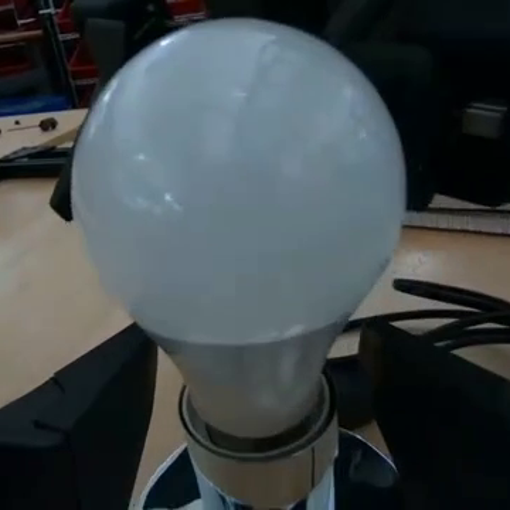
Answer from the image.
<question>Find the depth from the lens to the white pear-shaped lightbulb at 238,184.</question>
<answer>6.2 cm</answer>
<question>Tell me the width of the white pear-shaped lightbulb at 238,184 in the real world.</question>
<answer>5.2 cm</answer>
